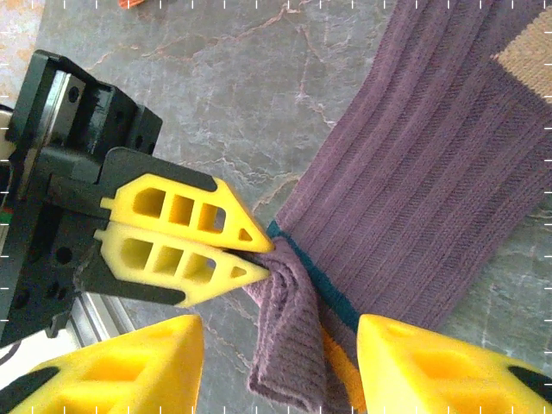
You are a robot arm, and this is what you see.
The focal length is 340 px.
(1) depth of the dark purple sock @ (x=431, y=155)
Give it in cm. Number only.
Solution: 13.1
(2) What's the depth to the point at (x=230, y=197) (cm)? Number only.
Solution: 13.0
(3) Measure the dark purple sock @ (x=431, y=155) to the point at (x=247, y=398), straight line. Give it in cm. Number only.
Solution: 15.4
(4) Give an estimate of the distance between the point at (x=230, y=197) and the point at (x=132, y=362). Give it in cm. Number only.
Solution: 7.1
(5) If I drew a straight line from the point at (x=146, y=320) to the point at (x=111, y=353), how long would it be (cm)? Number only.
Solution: 19.8
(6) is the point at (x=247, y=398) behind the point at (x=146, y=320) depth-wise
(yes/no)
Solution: No
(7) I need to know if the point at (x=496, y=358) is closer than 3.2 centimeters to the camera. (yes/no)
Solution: No
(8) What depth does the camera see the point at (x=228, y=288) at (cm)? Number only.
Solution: 13.2
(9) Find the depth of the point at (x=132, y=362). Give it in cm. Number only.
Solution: 7.1
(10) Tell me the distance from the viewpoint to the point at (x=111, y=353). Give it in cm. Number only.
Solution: 7.0
